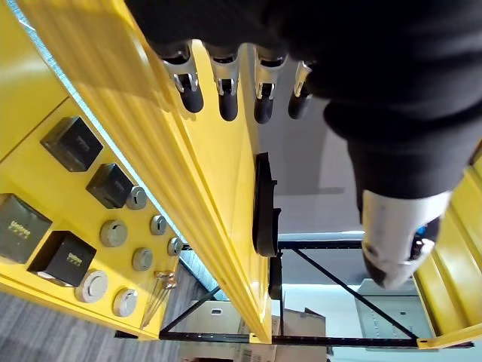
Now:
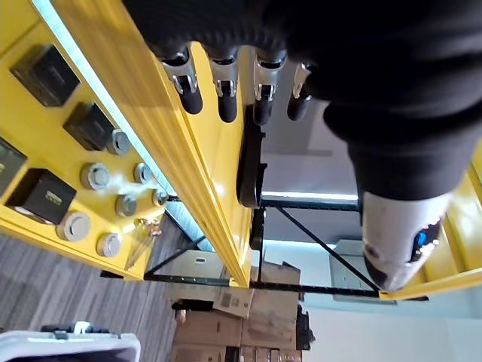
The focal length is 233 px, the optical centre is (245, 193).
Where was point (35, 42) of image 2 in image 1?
[63, 116]
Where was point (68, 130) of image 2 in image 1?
[91, 191]
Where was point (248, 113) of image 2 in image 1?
[258, 161]
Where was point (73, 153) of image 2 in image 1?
[94, 213]
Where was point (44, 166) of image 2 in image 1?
[67, 228]
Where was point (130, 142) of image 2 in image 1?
[147, 196]
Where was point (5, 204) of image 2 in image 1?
[28, 269]
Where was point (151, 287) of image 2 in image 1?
[166, 347]
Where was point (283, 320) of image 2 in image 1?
out of view
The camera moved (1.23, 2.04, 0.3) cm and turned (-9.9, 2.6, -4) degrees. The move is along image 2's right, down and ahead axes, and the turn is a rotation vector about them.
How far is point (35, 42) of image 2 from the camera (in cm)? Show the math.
In image 1: (63, 116)
Lens distortion: small
Corrected for the turn = (63, 116) rotated by (9.9, -2.6, 4) degrees = (37, 49)
Shift in y = 49 - 42 = 7 px, too small to triangulate
Estimated depth ≈ 52.3 cm
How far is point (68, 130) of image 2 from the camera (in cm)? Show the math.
In image 1: (91, 191)
Lens distortion: small
Corrected for the turn = (91, 191) rotated by (9.9, -2.6, 4) degrees = (74, 138)
Shift in y = 138 - 130 = 8 px, too small to triangulate
Estimated depth ≈ 62.9 cm
